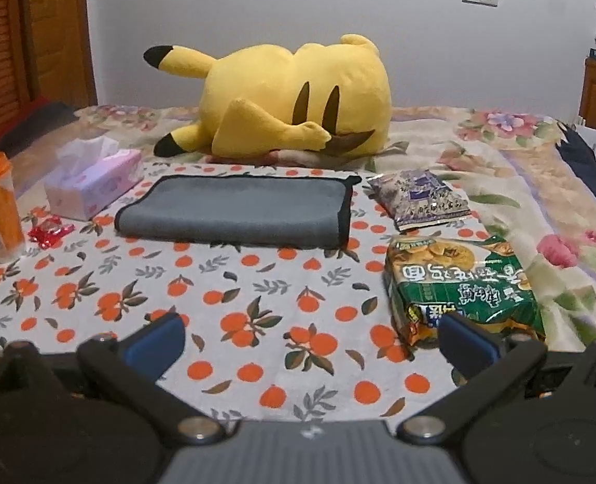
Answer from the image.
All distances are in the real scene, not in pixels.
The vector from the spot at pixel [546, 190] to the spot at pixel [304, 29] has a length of 1.331 meters.
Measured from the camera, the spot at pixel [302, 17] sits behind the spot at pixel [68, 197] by 1.007 meters.
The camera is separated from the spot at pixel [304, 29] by 1.521 meters.
